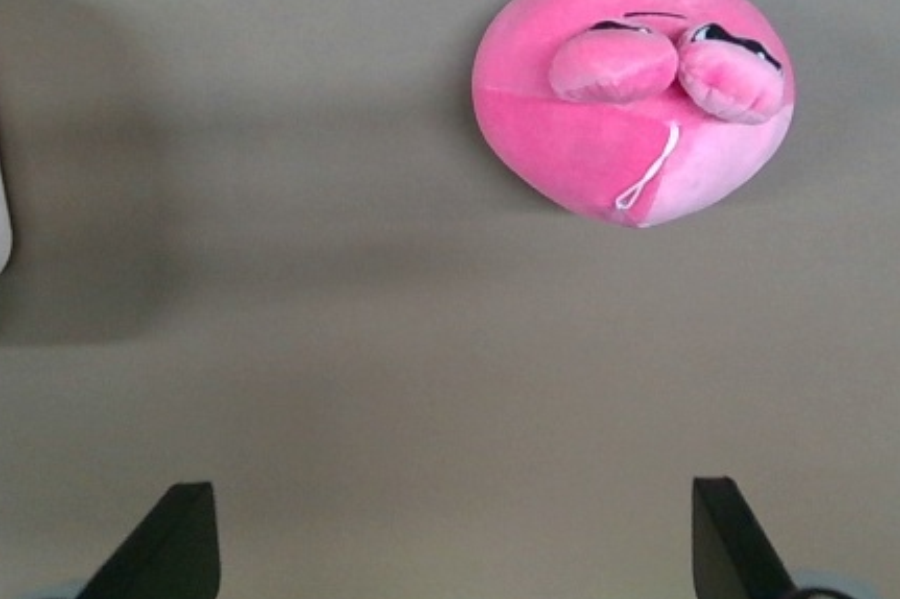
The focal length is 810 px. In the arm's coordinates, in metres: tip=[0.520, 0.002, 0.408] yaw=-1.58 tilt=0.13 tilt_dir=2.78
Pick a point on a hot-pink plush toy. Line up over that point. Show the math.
Hot-pink plush toy: pixel (631, 82)
Spot straight below the gripper: (509, 167)
Gap right in the image ≈ 0.059 m
Gap up in the image ≈ 0.062 m
Image right, in the arm's axes = (cos(yaw), sin(yaw)) = (cos(-1.58), sin(-1.58)) = (-0.009, -1.000)
Image up, in the arm's axes = (-sin(yaw), cos(yaw)) = (1.000, -0.009)
Move = gap right * image right + gap up * image up = 0.059 * (-0.009, -1.000) + 0.062 * (1.000, -0.009) = (0.061, -0.060) m
Goal = tip + move = (0.520, 0.002) + (0.061, -0.060) = (0.581, -0.058) m
Distance to move = sqrt(0.061^2 + (-0.060)^2) = 0.086 m
Already lined up (within 0.02 m)? 0.086 >= 0.02, so no
